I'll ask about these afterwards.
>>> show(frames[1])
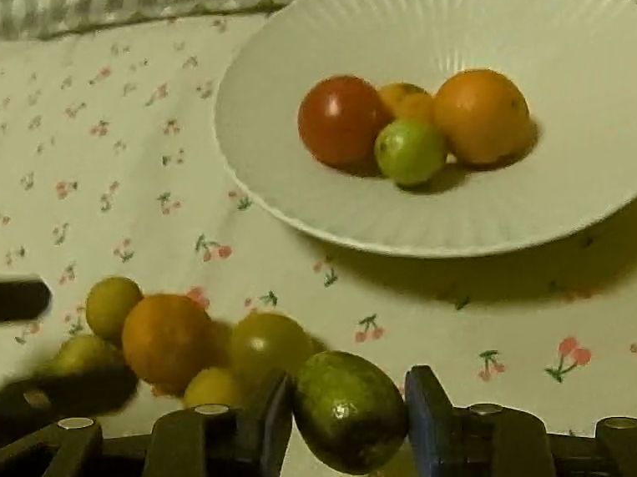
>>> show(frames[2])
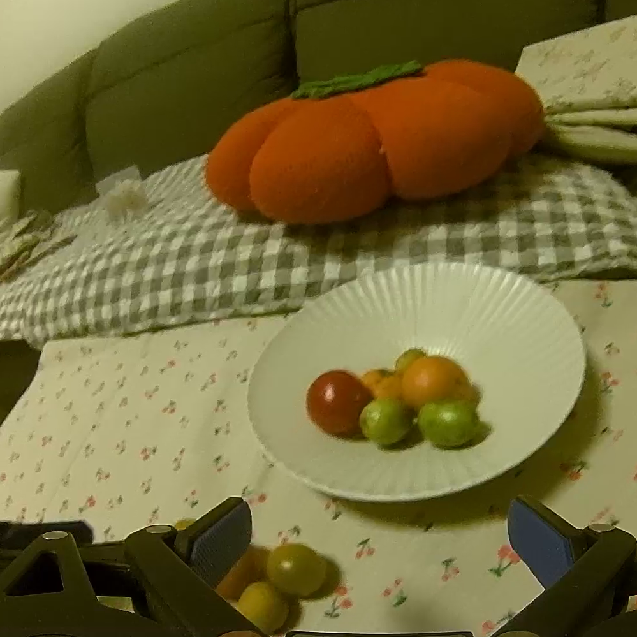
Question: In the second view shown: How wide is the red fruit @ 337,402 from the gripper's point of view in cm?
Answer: 3.5

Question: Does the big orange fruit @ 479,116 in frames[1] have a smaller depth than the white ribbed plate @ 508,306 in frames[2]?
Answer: Yes

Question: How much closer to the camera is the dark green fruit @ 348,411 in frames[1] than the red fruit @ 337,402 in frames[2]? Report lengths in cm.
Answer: 15.0

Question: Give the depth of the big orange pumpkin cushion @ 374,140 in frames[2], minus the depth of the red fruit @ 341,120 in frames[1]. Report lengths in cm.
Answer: 10.8

